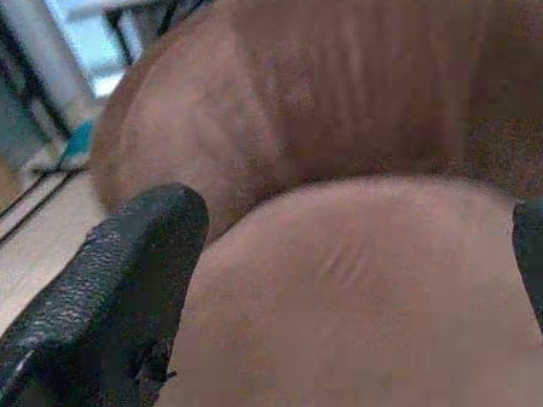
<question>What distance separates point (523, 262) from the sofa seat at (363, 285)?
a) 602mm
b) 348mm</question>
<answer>a)</answer>
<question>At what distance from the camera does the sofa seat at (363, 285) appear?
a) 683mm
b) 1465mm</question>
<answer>a)</answer>
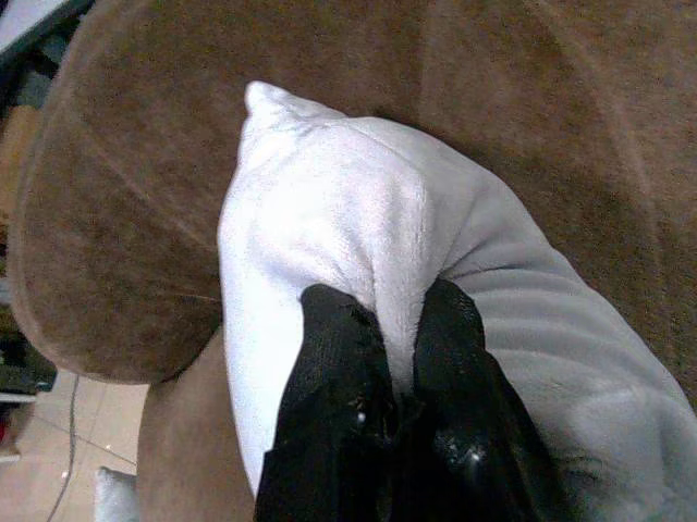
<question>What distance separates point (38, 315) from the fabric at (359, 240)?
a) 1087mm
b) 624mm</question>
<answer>b)</answer>
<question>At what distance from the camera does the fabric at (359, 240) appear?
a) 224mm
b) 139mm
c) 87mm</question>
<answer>c)</answer>
